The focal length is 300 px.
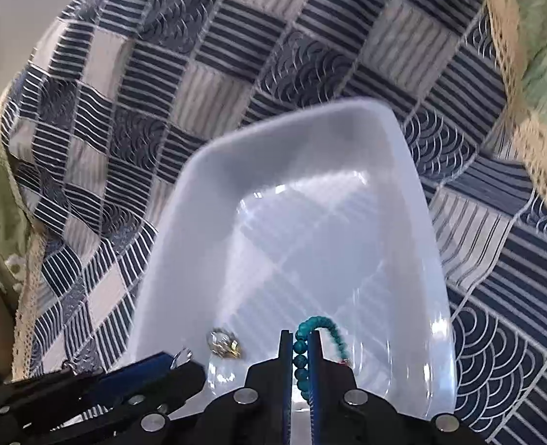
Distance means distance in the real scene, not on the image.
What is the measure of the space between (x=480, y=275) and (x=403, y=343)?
74 mm

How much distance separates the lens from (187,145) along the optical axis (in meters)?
0.320

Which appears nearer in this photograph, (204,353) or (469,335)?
(469,335)

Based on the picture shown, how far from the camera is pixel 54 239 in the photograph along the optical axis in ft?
1.442

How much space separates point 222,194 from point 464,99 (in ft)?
0.862

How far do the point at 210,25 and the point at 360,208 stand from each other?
229 millimetres

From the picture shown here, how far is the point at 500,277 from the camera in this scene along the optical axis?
157 millimetres

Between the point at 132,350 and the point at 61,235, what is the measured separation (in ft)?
1.175

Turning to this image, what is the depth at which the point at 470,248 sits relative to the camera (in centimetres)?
18.6

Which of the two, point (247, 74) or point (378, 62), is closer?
point (378, 62)

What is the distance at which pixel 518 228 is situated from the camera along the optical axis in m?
0.159

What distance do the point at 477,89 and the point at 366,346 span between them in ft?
0.789

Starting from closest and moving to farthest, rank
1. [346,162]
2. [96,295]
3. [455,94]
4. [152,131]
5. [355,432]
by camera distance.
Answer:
1. [355,432]
2. [455,94]
3. [346,162]
4. [152,131]
5. [96,295]

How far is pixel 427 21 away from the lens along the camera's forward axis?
196 millimetres

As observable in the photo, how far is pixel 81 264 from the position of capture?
43.7 cm

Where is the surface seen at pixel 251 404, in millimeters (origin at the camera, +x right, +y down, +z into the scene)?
(-7, 48, 70)

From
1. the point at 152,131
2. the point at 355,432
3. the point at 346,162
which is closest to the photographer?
the point at 355,432

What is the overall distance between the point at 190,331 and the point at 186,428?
0.570 ft

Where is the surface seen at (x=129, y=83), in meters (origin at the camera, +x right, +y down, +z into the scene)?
(-0.158, -0.157, 0.277)

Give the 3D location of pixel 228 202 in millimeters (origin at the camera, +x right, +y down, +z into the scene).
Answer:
(-49, -22, 326)

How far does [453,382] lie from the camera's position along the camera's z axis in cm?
10.0

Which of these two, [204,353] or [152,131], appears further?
[152,131]

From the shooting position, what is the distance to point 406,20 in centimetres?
20.3
